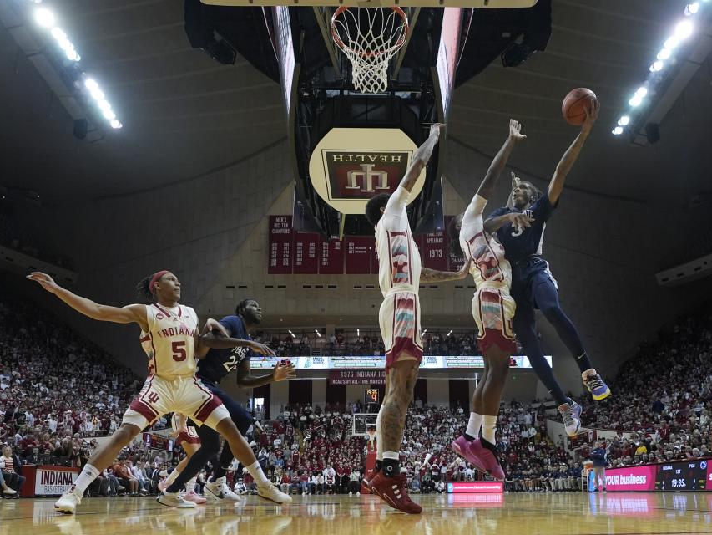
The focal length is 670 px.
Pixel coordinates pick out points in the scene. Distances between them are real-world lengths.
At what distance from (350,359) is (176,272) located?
922 centimetres

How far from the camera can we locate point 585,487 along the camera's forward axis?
20563 millimetres

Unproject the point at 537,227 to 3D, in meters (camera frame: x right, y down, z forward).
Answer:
(1.41, -0.31, 5.21)

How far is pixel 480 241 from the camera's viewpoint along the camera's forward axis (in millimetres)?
5161

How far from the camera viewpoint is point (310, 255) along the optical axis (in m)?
30.5

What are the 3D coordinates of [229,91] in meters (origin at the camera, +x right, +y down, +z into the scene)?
(-4.52, -6.30, 23.96)

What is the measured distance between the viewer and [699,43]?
60.5ft

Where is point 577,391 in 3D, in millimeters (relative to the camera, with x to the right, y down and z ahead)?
(10824, 6066, 32767)

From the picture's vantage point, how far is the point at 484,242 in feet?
16.9

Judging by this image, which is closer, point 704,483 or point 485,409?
point 485,409

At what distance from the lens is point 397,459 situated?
395 cm

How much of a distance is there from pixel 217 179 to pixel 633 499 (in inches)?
1003

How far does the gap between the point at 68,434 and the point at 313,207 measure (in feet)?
28.1

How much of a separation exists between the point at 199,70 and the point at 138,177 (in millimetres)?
8502

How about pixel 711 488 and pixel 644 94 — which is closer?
pixel 711 488

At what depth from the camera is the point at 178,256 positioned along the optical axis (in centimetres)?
3135

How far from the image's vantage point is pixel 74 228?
31878 mm

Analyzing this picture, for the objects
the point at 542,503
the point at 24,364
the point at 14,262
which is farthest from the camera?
the point at 14,262

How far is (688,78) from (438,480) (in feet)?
48.1

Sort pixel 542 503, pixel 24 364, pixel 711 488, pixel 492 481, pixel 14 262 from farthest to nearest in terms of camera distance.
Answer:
1. pixel 14 262
2. pixel 24 364
3. pixel 492 481
4. pixel 711 488
5. pixel 542 503

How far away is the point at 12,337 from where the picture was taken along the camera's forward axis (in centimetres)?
2614

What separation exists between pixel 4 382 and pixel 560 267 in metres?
22.9

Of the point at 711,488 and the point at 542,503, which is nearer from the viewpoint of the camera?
the point at 542,503
